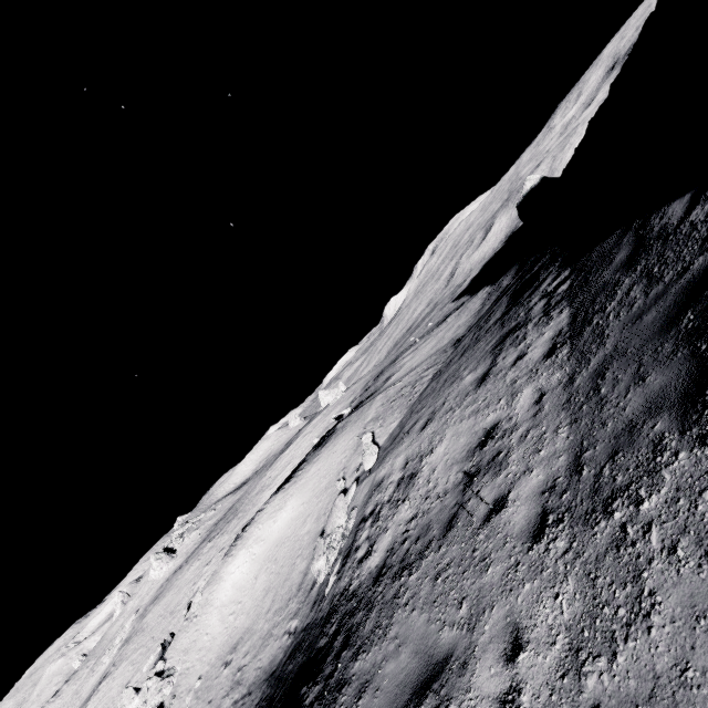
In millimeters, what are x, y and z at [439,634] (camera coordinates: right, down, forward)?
(1114, 3645, 4602)

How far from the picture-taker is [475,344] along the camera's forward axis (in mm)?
12672

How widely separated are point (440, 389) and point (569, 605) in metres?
8.47

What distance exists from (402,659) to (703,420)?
4.70 m

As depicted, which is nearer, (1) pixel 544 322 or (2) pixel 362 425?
(1) pixel 544 322

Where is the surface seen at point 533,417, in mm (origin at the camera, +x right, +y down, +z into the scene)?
(3196, 1131, 6293)

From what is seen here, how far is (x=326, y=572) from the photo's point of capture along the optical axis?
10375 millimetres

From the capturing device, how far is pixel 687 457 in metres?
3.20

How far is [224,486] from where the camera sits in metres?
67.2

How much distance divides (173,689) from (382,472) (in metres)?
13.6

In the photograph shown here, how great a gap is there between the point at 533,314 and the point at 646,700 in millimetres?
8525

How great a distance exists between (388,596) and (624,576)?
4394mm

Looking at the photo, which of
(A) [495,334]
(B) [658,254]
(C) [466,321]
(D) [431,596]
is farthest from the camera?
(C) [466,321]

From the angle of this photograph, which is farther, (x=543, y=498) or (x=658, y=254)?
(x=658, y=254)

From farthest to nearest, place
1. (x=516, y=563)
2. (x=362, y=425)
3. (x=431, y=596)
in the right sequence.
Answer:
(x=362, y=425)
(x=431, y=596)
(x=516, y=563)

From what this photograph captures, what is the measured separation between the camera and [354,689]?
5.30 meters

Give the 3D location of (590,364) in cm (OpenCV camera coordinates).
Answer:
(385, 17, 578)

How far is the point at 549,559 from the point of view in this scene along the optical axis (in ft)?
13.0

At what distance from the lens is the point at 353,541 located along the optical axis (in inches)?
366

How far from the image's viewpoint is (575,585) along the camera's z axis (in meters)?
3.49

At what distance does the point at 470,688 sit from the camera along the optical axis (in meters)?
3.67

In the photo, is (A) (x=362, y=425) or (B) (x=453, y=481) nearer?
(B) (x=453, y=481)

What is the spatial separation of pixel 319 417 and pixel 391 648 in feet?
107
